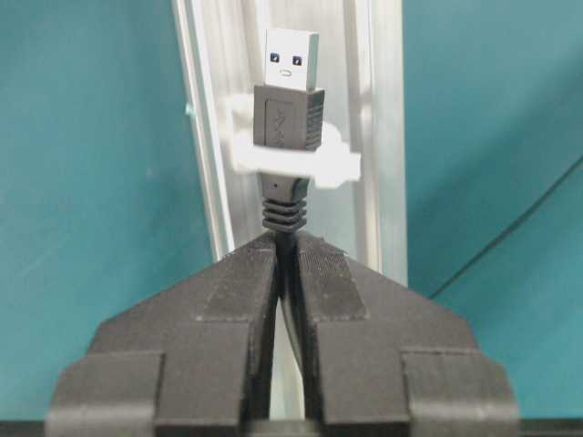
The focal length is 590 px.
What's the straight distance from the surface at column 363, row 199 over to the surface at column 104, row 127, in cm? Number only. 8.2
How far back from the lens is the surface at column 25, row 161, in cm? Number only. 17.2
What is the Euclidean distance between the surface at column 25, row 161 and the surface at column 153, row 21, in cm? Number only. 5.5
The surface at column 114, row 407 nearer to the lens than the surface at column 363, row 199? yes
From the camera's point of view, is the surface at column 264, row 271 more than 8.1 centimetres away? yes
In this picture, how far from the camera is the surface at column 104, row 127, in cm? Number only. 17.7
